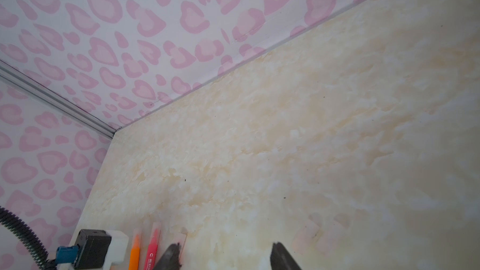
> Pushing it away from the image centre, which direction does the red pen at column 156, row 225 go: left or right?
left
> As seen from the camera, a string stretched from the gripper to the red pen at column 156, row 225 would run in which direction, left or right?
left
